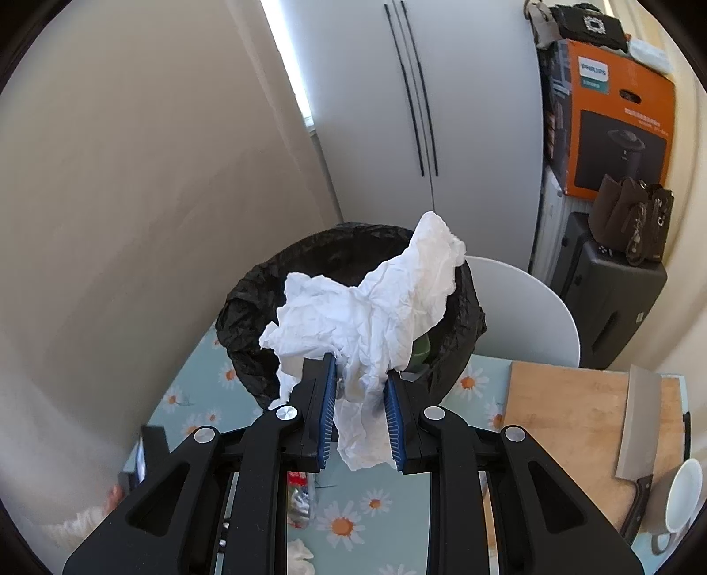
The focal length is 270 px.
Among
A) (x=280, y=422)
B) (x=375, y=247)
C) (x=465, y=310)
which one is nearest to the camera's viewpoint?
(x=280, y=422)

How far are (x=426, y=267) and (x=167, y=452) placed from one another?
531mm

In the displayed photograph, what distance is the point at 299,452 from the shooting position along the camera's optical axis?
0.061 m

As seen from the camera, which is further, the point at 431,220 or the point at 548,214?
the point at 548,214

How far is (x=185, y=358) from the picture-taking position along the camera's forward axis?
52.7 centimetres

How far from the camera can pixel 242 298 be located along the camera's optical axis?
277 millimetres

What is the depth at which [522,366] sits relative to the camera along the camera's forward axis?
1.018 feet

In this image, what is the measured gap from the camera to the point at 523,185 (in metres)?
0.907

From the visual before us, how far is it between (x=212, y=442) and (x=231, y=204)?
0.670 meters

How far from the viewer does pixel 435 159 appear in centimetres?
100.6

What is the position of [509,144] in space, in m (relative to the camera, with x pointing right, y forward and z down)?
(0.613, 0.815, -0.587)

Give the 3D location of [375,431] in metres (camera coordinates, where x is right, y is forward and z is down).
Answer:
(0.010, 0.113, 0.063)

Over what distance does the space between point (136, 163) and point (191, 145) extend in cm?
14.8

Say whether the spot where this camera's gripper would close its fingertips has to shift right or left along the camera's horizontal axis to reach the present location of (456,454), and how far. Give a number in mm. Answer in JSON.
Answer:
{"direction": "right", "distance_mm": 24}

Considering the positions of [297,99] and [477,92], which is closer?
[477,92]

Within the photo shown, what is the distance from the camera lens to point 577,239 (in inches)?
24.77

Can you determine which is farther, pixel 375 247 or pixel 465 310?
pixel 375 247

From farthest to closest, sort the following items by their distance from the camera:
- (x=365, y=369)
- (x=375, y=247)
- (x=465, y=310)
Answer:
1. (x=375, y=247)
2. (x=465, y=310)
3. (x=365, y=369)

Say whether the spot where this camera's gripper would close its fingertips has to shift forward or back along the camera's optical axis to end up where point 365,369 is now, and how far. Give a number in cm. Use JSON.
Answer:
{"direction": "back", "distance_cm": 2.9}

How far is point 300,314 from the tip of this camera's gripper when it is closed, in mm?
38

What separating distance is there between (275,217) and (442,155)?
72.7 cm

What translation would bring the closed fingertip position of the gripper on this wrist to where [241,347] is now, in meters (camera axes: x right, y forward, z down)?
(-0.106, 0.109, 0.013)

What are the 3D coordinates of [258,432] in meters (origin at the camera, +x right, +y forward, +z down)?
(-0.025, 0.063, 0.037)

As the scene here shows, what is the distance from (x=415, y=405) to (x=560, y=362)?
0.378 meters

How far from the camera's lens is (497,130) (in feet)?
2.615

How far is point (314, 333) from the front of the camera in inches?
4.79

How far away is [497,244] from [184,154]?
50.87 inches
